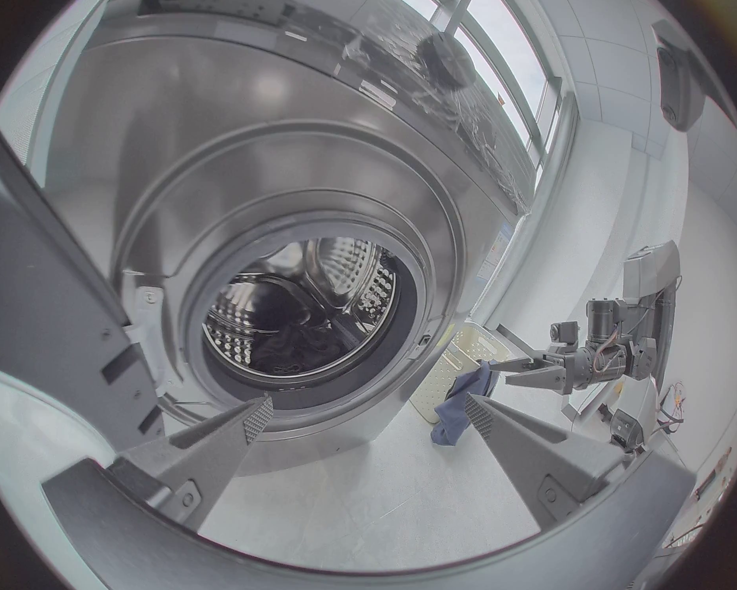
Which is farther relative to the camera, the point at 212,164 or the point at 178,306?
the point at 178,306

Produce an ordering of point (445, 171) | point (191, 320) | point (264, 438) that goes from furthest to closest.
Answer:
point (264, 438), point (445, 171), point (191, 320)

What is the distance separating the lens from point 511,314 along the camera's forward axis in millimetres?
1938

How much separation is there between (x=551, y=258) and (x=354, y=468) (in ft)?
7.598

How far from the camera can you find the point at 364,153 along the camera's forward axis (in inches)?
5.80

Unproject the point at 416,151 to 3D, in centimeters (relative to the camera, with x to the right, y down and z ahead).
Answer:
(4.4, -13.0, 16.0)

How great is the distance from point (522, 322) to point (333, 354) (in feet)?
7.296

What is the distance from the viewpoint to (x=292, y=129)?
0.369 feet

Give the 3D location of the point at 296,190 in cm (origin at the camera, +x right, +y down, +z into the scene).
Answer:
(-5.5, -8.1, 14.3)

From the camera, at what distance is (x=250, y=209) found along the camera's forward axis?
5.24 inches

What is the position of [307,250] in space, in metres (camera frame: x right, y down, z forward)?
(-0.142, -0.103, 0.460)

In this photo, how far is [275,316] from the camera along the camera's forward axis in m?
0.507

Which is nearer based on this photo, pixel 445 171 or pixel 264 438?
pixel 445 171

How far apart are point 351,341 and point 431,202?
1.115 ft

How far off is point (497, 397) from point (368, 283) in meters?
1.123

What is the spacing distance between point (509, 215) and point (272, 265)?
484 mm

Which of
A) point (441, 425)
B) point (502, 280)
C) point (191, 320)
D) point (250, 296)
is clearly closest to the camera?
point (191, 320)

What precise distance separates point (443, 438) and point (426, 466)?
4.52 inches

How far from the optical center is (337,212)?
0.543 ft

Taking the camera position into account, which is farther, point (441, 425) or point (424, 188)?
point (441, 425)

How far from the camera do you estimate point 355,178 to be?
15.9 cm

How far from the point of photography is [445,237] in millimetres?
246

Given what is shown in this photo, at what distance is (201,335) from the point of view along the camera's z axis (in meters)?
0.157
